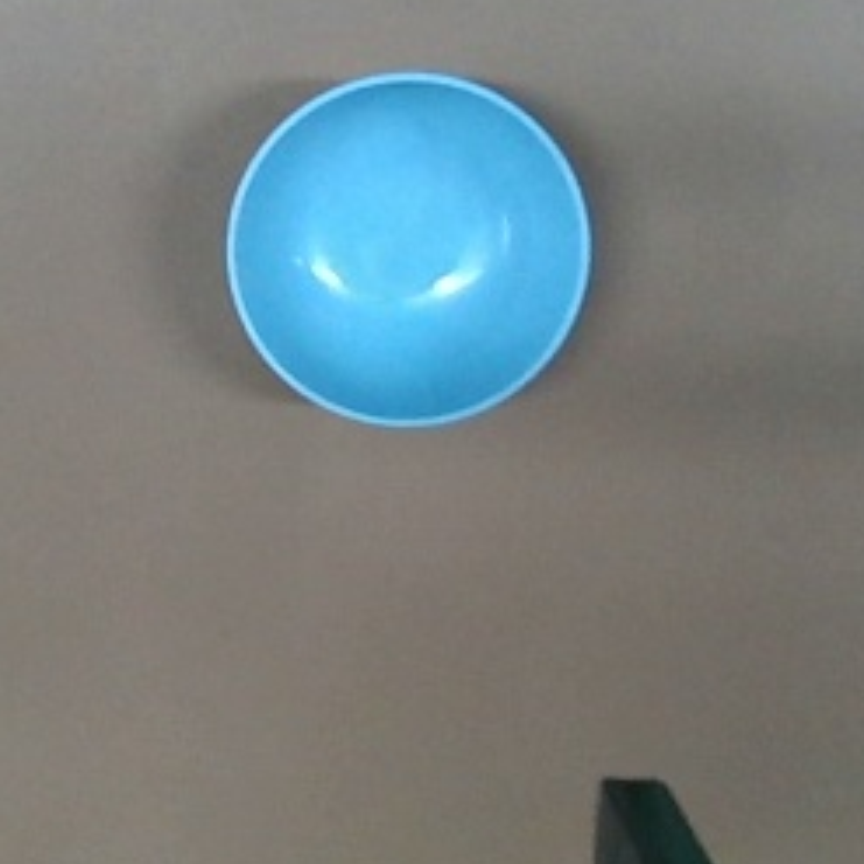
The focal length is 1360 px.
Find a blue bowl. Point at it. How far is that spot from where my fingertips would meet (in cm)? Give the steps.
Where the fingertips would meet: at (198, 852), depth ≈ 16.4 cm
Blue bowl: at (407, 229), depth ≈ 55.4 cm
Ahead = object depth - fingertip depth = 55.4 - 16.4 = 39.0 cm
Right of the fingertips ≈ 6.1 cm
Down from the fingertips ≈ -10.8 cm
Distance = √(ahead² + right² + down²) = √(39.0² + 6.1² + (-10.8)²) = 40.9 cm
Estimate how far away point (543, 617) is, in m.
0.60
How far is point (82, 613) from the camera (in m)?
0.61
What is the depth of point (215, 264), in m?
0.57
